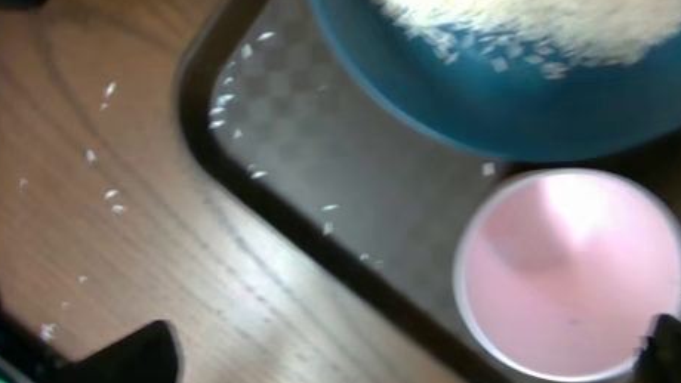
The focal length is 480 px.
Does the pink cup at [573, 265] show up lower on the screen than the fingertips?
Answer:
No
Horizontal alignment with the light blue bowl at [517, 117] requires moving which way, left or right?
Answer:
Right
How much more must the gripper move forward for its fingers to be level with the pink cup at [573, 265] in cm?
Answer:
Roughly 12.5 centimeters
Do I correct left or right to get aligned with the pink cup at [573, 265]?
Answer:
Right
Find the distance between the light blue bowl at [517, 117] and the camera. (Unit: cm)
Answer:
Roughly 23.0 centimeters
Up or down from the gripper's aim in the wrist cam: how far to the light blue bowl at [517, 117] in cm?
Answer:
Up by 0.5 centimeters
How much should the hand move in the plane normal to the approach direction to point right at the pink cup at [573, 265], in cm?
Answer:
Right by 8.3 centimeters and down by 6.2 centimeters
